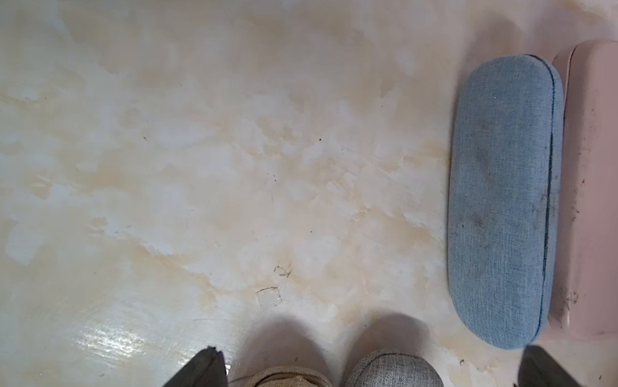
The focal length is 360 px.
Say whether the pink case at <611, 186> is located less than 40 centimetres from the camera that shot this.
A: No
B: Yes
Answer: B
Out of the broad blue case at <502, 202> and the surface at <316, 277>, which one is the farther away?
A: the surface at <316, 277>
B: the broad blue case at <502, 202>
Answer: A
Given the surface at <369, 305> and the surface at <528, 129>, return the one closer to the camera.
A: the surface at <528, 129>
B: the surface at <369, 305>
Answer: A
What is the depth value of the surface at <506, 337>?
A: 11 centimetres
B: 19 centimetres
Answer: B
Find the depth of the surface at <18, 106>.
A: 18 centimetres
B: 39 centimetres
Answer: A
Camera distance of the surface at <183, 106>?
A: 32 centimetres
B: 19 centimetres
C: 54 centimetres
Answer: B
Calculate the distance from the pink case at <611, 186> to the broad blue case at <502, 202>.
A: 28 centimetres
B: 13 centimetres
C: 6 centimetres
D: 57 centimetres
Answer: C
